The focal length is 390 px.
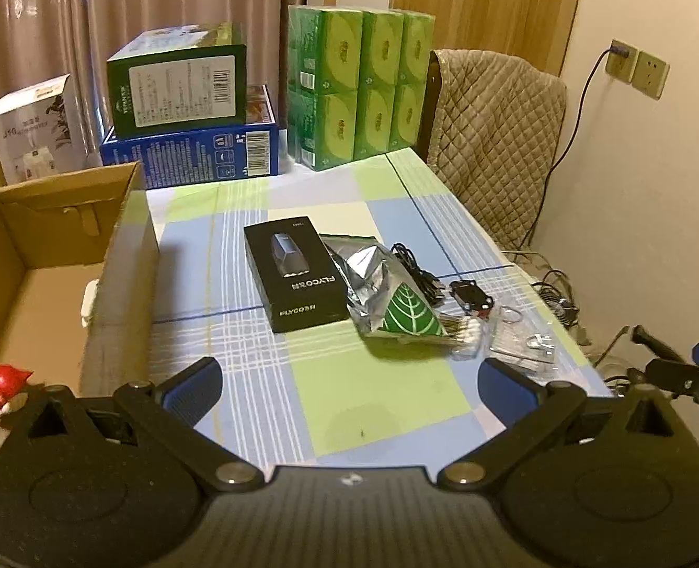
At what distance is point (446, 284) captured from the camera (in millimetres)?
458

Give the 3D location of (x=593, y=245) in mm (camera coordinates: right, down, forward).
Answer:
(618, -92, 847)

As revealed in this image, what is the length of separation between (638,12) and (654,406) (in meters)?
0.948

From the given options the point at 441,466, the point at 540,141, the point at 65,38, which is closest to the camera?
the point at 441,466

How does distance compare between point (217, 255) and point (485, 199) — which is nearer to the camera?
point (217, 255)

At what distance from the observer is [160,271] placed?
42.5cm

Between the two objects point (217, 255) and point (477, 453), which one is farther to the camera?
point (217, 255)

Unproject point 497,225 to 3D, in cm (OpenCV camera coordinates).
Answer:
(39.6, -15.4, 97.9)

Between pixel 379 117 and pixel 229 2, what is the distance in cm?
100.8

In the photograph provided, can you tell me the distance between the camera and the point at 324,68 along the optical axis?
506 millimetres

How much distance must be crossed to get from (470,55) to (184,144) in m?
0.590

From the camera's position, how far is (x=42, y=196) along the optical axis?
33.3 centimetres

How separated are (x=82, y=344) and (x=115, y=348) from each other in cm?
13.8

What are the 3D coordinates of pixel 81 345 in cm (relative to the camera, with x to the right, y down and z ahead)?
(-27.6, 6.7, 33.0)

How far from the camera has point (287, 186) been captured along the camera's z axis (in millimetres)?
575

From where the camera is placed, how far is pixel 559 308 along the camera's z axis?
2.760 feet

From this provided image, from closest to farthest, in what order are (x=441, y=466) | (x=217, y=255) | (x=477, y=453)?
(x=477, y=453), (x=441, y=466), (x=217, y=255)

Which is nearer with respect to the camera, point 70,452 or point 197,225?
point 70,452

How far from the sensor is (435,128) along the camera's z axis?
75.3 cm

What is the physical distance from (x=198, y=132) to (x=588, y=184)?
88.0 cm

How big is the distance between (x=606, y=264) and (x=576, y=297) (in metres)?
0.143

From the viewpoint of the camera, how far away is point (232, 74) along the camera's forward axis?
0.461 metres

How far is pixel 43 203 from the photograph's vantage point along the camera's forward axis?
1.109ft
